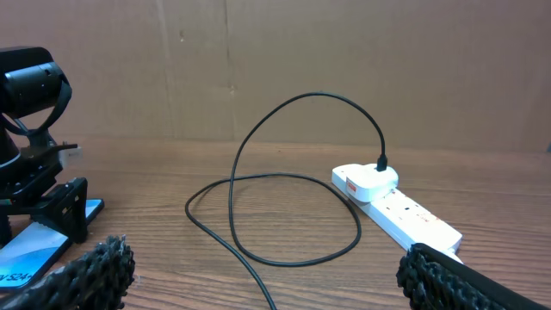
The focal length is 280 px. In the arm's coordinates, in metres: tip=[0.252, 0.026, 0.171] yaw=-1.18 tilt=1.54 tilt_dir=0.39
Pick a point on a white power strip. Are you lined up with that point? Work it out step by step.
White power strip: at (368, 185)
Where the gripper would land if lowered straight down: below the picture
Gap right in the picture ≈ 0.125 m
Gap up in the picture ≈ 0.250 m
Picture right, in the arm's axes = (cos(yaw), sin(yaw)) = (cos(-1.18), sin(-1.18)) = (0.381, -0.925)
Picture up, in the arm's axes = (-sin(yaw), cos(yaw)) = (0.925, 0.381)
Move = gap right × picture right + gap up × picture up = 0.125 × (0.381, -0.925) + 0.250 × (0.925, 0.381) = (0.279, -0.020) m
New position = tip + move = (0.252, 0.026) + (0.279, -0.020) = (0.531, 0.006) m
Length of the move = √(0.279² + (-0.020)²) = 0.280 m
Lined up (within 0.02 m)? 0.280 ≥ 0.02, so no
